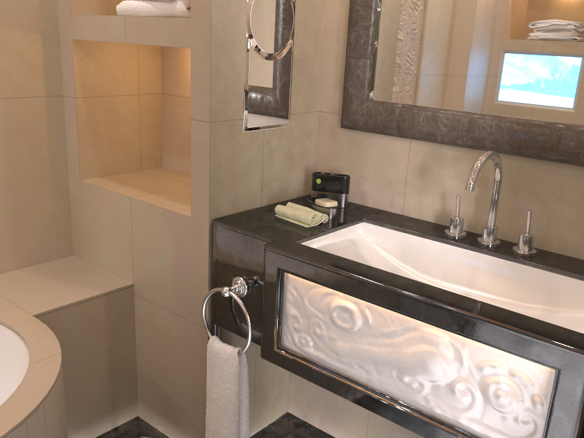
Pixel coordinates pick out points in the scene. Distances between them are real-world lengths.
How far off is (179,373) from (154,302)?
25cm

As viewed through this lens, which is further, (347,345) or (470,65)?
(470,65)

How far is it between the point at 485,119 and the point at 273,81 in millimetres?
626

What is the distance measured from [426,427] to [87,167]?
1498mm

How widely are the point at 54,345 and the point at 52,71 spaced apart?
0.99 m

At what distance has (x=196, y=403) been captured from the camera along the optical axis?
79.7 inches

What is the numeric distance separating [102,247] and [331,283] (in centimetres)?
106

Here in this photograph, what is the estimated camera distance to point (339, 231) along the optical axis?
1812 millimetres

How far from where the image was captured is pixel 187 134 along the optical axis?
2371 mm

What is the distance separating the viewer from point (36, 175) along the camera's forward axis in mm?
2177

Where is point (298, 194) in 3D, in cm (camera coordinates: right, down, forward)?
(2, -8, 211)

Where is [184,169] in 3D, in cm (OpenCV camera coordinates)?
(-42, -19, 242)

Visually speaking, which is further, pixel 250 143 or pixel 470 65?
pixel 250 143

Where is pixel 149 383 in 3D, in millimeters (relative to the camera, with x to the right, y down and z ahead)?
(-509, 588, 2190)

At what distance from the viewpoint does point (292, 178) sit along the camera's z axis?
2.07 metres

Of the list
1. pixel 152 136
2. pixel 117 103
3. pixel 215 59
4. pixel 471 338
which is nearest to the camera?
pixel 471 338

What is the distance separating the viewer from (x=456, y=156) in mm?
1810

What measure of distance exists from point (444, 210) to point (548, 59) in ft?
1.66

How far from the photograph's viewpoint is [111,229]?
216 cm

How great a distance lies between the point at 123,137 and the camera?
2332 millimetres

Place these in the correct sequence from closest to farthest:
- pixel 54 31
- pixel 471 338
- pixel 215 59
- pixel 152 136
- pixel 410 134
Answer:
pixel 471 338
pixel 215 59
pixel 410 134
pixel 54 31
pixel 152 136

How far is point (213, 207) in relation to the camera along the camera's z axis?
1.81m

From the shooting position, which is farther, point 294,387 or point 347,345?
point 294,387
